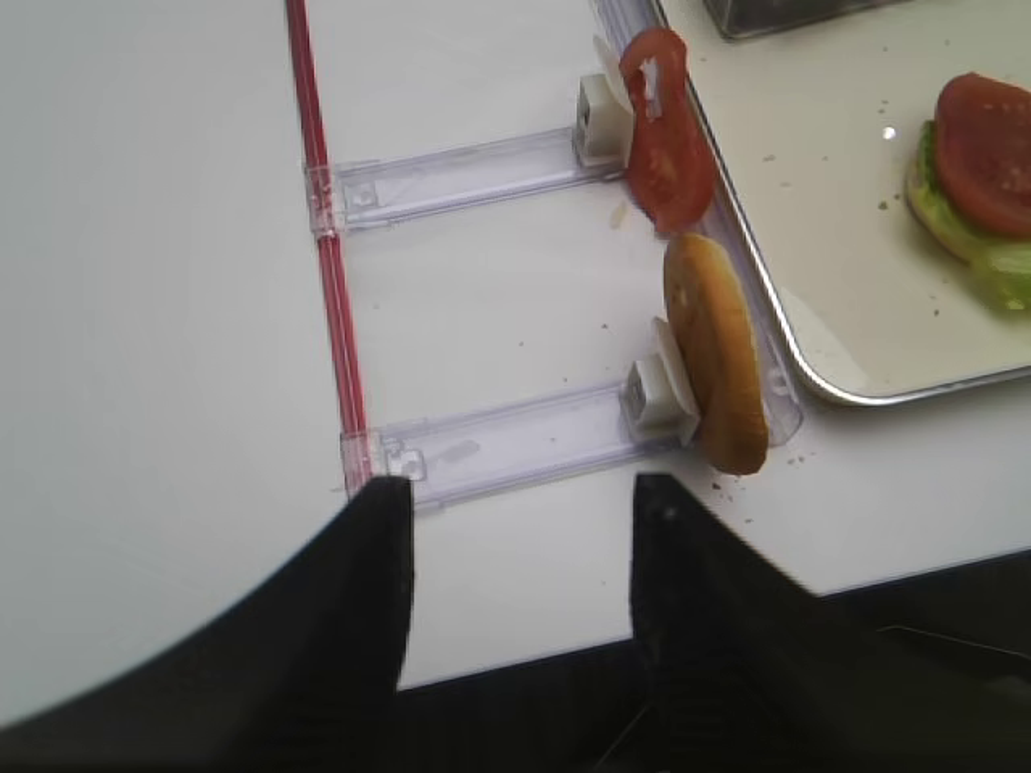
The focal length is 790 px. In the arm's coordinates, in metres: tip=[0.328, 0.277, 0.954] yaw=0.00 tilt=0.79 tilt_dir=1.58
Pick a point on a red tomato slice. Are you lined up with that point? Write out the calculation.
Red tomato slice: pixel (983, 121)
Where the gripper would land if it went straight down: (522, 629)
Gap right in the image ≈ 0.202 m
Gap up in the image ≈ 0.205 m
Image right, in the arm's axes = (cos(yaw), sin(yaw)) = (cos(0.00), sin(0.00)) = (1.000, 0.000)
Image up, in the arm's axes = (-sin(yaw), cos(yaw)) = (0.000, 1.000)
Move = gap right * image right + gap up * image up = 0.202 * (1.000, 0.000) + 0.205 * (0.000, 1.000) = (0.202, 0.205) m
New position = tip + move = (0.328, 0.277) + (0.202, 0.205) = (0.530, 0.482) m
Length of the move = sqrt(0.202^2 + 0.205^2) = 0.288 m
Lined up (within 0.02 m)? 0.288 >= 0.02, so no
